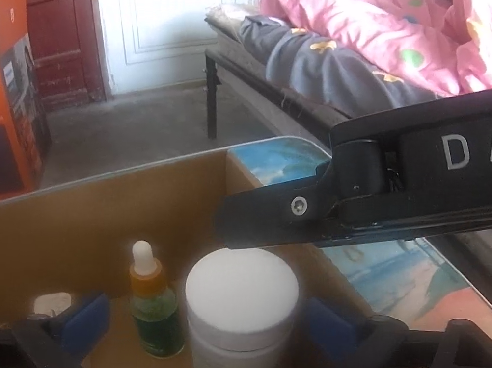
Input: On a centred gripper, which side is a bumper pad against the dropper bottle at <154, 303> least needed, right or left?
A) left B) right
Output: B
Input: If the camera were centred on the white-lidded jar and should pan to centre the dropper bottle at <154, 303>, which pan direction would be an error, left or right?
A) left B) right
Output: B
